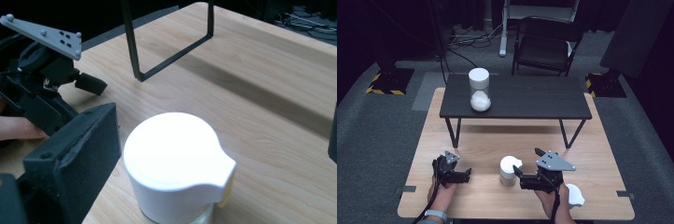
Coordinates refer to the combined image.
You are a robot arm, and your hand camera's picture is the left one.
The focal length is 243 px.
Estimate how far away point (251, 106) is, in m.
0.356
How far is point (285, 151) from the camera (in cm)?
29.9
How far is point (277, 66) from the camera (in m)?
0.434
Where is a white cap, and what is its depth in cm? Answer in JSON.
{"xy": [175, 164], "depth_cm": 13.4}
